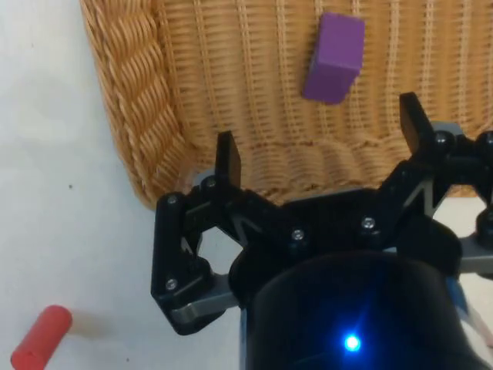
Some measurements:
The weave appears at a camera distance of 30 centimeters.
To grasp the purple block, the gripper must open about 3 centimeters.
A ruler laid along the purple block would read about 6 centimeters.
